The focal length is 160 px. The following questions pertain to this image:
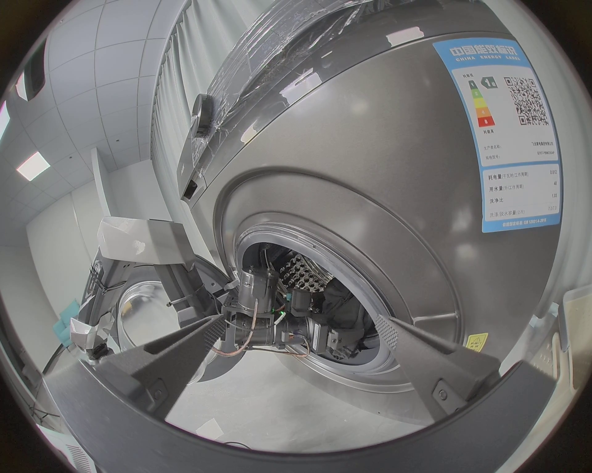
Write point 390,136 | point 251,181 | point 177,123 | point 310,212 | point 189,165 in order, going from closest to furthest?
1. point 390,136
2. point 310,212
3. point 251,181
4. point 189,165
5. point 177,123

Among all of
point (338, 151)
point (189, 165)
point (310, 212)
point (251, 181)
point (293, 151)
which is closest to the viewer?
point (338, 151)

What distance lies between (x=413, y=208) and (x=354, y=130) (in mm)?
60

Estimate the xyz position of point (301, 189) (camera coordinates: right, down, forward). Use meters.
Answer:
(0.005, -0.041, 0.136)

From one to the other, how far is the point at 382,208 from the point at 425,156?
42 mm

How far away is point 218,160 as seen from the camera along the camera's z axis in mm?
183

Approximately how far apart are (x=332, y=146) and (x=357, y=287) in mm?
123

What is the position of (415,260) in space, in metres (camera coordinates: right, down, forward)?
(0.087, 0.018, 0.099)

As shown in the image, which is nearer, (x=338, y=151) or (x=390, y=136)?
(x=390, y=136)

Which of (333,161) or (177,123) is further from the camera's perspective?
(177,123)

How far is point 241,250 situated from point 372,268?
8.45 inches

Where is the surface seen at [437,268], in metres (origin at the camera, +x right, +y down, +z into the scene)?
(0.100, 0.024, 0.089)

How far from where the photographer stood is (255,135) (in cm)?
12.9

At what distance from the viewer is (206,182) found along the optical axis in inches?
9.26

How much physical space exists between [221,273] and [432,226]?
40.0 centimetres

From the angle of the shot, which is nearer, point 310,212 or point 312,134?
point 312,134

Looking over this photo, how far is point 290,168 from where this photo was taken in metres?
0.128

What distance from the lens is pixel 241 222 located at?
0.241 m

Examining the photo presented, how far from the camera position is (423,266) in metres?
0.096

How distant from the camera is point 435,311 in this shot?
102 millimetres

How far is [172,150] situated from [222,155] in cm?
199.5

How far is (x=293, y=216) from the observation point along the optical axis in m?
0.163

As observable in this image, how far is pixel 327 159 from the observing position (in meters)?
0.105
